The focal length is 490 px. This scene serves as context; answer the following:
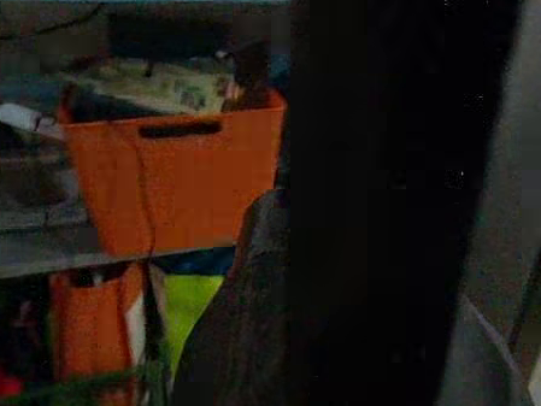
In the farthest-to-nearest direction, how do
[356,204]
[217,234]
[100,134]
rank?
[217,234] > [100,134] > [356,204]

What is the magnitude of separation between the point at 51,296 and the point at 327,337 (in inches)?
30.65

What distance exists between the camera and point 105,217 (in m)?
0.648

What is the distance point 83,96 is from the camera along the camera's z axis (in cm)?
63.5

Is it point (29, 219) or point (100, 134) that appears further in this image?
point (29, 219)

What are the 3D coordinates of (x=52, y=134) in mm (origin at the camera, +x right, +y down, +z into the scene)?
(-297, -94, 682)

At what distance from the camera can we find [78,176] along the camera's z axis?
1.988 ft

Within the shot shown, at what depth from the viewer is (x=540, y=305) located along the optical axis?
0.710 m

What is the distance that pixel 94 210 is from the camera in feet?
2.096

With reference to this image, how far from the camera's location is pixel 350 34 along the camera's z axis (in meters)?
0.039

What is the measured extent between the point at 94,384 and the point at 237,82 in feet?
1.756

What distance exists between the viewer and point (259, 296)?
2.74 inches

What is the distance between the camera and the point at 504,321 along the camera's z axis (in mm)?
782

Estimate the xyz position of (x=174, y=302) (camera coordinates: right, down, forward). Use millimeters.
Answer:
(-157, 164, 809)

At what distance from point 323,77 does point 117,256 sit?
2.274 feet

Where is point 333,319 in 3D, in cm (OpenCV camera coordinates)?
(0.6, 1.2, 4.9)

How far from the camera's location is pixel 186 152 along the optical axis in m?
0.630

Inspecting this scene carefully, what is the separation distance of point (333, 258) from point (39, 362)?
35.21 inches

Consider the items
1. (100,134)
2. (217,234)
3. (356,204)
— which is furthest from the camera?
(217,234)

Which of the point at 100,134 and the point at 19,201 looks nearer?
the point at 100,134

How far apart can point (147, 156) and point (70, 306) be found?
273mm

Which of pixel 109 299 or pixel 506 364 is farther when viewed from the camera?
pixel 109 299

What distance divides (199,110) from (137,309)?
0.342 meters
